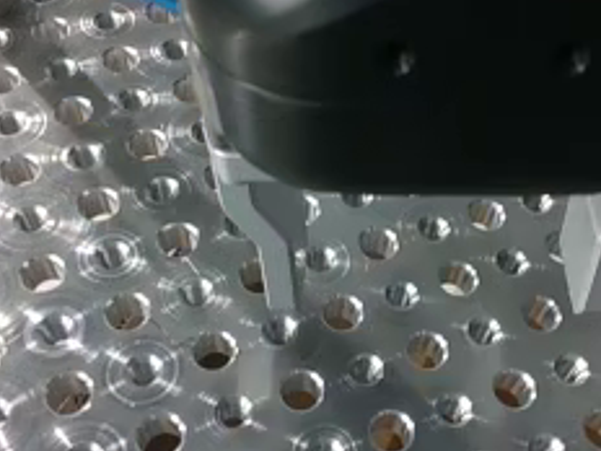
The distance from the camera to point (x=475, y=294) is 17.4 cm.
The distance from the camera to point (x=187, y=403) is 15.8 cm.
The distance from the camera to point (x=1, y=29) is 21.2 cm.
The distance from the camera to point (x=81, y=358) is 16.3 cm.
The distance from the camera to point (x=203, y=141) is 19.5 cm.
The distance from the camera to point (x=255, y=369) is 16.2 cm.
